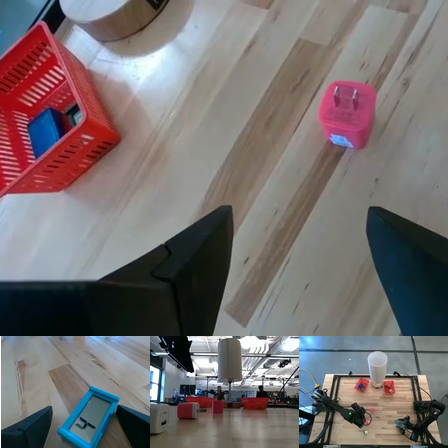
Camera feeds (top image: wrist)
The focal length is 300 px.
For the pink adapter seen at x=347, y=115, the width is 3.5 cm.
